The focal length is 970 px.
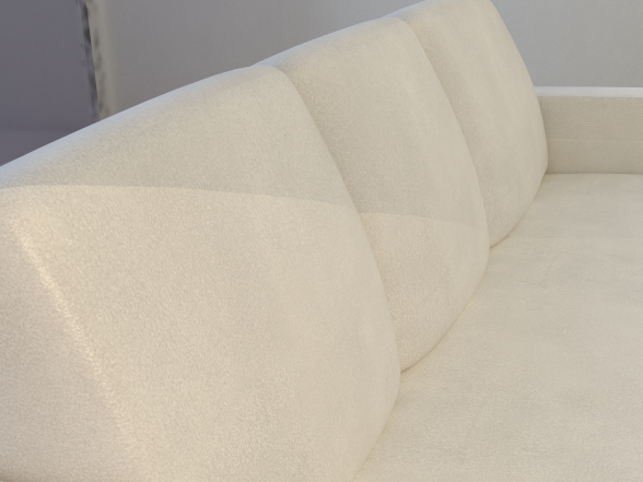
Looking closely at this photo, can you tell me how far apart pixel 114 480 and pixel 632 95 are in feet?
6.27

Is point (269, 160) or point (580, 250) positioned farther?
point (580, 250)

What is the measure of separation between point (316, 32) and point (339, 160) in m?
3.30

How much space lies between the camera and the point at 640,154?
2.44 meters

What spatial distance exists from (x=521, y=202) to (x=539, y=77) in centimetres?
231

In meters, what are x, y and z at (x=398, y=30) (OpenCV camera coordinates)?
(0.14, -0.38, 1.73)

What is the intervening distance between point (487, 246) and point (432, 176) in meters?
0.30

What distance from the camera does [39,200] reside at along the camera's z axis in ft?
2.77

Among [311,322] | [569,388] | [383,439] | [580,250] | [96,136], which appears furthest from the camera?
[580,250]

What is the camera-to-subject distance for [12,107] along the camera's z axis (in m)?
4.45

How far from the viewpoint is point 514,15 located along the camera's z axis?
422 centimetres

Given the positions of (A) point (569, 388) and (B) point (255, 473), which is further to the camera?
(A) point (569, 388)

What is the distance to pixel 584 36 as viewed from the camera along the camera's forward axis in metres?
4.14

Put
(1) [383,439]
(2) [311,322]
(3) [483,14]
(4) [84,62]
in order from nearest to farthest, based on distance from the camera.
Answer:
(2) [311,322] → (1) [383,439] → (3) [483,14] → (4) [84,62]

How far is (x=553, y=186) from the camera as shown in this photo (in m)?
2.37

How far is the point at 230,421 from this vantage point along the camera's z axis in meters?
0.95

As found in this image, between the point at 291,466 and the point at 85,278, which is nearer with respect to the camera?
the point at 85,278

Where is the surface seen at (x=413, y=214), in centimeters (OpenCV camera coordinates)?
(14, -4, 150)

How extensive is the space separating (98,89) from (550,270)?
3.66 m

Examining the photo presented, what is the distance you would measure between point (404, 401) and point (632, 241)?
0.78m

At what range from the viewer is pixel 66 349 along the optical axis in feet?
2.73

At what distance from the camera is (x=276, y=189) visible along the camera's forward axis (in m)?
1.15

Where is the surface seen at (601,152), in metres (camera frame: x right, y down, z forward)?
(0.71, -0.23, 2.47)
